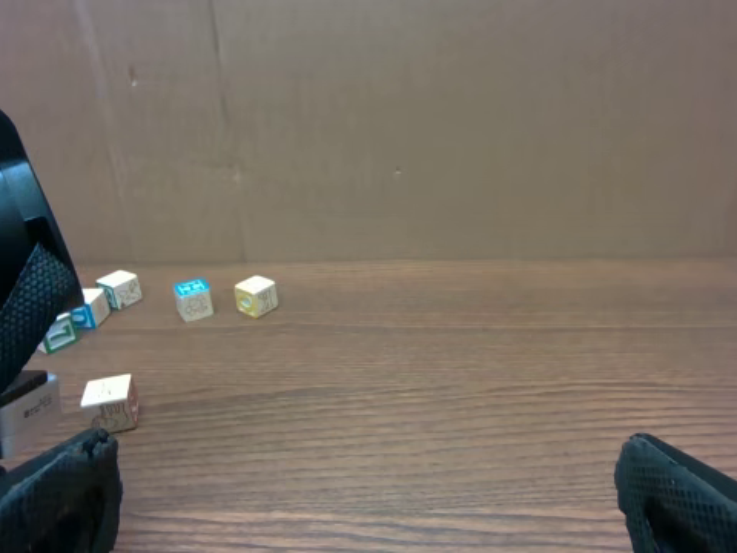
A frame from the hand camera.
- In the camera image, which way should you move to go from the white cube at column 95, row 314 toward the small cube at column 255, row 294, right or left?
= right
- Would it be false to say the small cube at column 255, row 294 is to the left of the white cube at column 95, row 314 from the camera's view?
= yes
